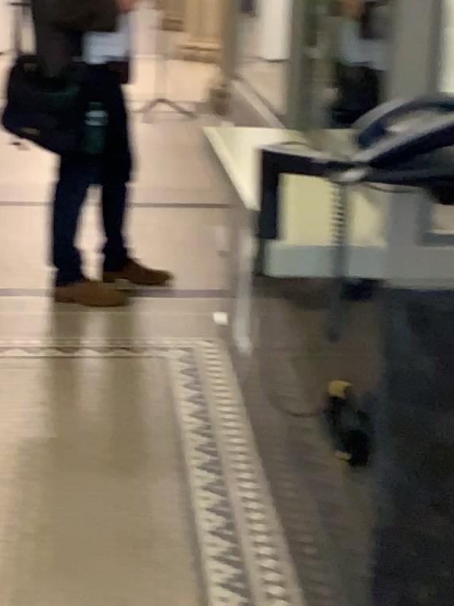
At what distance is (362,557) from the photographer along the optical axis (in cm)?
240

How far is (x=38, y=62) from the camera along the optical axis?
4726 mm

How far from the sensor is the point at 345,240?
6.81 ft

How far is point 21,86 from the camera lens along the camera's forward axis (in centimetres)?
476

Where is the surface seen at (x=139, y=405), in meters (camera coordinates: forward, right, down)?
(4.07, -0.28, 0.33)

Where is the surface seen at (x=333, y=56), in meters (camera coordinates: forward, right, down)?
(3.65, 0.32, -0.73)

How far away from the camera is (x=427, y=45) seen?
80.3 inches

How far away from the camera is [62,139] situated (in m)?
4.78

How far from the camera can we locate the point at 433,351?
2187 mm

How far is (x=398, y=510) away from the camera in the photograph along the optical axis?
7.44 feet

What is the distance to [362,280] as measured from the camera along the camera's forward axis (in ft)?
7.03

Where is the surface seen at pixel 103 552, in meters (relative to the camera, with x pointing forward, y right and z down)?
(3.11, -0.30, 0.60)
